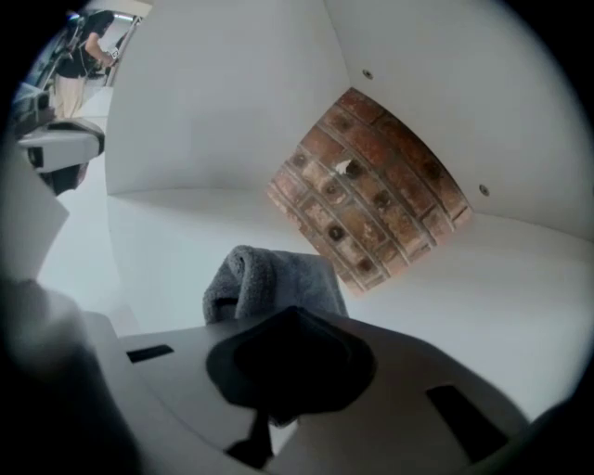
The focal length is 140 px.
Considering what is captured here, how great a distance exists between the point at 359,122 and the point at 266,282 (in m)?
0.319

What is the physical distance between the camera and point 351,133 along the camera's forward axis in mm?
229

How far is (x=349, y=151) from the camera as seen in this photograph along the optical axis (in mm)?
242

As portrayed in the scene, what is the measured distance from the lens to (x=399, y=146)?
19.8 cm

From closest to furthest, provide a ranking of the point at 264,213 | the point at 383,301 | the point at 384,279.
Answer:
the point at 383,301, the point at 264,213, the point at 384,279

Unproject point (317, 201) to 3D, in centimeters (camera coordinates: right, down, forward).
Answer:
(4.3, -8.0, 30.1)

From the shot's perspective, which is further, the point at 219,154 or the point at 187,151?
the point at 219,154

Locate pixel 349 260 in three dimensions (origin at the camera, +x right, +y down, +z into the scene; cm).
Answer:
(11.7, 5.0, 30.5)

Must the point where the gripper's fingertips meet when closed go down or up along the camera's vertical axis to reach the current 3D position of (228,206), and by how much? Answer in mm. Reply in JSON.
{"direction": "up", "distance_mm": 94}

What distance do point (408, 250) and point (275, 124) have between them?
31.7 centimetres

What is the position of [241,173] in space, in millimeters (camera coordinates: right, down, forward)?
(-78, -91, 176)

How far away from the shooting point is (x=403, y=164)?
0.206 metres

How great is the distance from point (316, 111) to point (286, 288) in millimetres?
229

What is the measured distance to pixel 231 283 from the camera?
0.102 metres

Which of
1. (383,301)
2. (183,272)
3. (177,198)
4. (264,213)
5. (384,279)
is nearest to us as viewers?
(183,272)

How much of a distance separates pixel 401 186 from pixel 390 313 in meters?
0.220

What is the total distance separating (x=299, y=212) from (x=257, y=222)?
0.154 m

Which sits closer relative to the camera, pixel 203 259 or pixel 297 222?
pixel 203 259

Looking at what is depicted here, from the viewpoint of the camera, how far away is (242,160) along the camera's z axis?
0.520 feet

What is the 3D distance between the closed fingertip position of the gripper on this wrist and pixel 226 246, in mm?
83

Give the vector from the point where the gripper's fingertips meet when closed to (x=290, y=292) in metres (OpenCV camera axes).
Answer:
(0.001, -0.006, 0.010)

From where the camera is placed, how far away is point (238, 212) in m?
0.172

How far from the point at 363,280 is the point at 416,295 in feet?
0.617

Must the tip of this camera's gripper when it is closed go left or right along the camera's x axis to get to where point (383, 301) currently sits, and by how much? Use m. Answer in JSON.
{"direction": "right", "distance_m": 0.120}

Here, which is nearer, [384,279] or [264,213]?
[264,213]

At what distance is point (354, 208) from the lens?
27.1 centimetres

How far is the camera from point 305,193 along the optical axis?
1.006 ft
